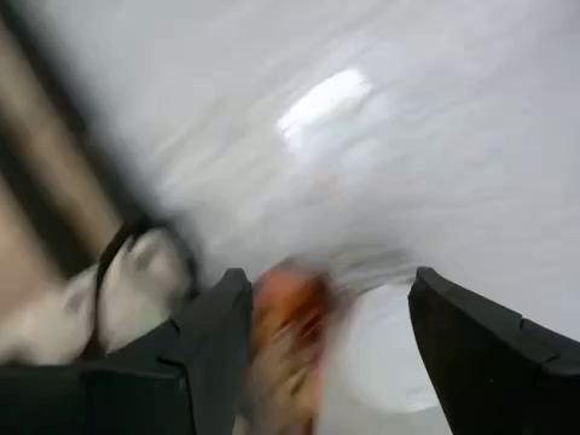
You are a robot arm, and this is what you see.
jaw alignment to the orange-brown packet at pixel (289, 326) ... 1.2 cm to the left and 4.7 cm down
the white lid at pixel (380, 355) left-right offset from the fingertips ... 2.1 cm to the right
end effector advance needed to reach the orange-brown packet at pixel (289, 326) ... 4.9 cm
the white lid at pixel (380, 355) up/down from approach axis (gripper frame) ... 3.7 cm down
the white lid at pixel (380, 355) forward separation from fingertips along the tool axis ... 1.8 cm
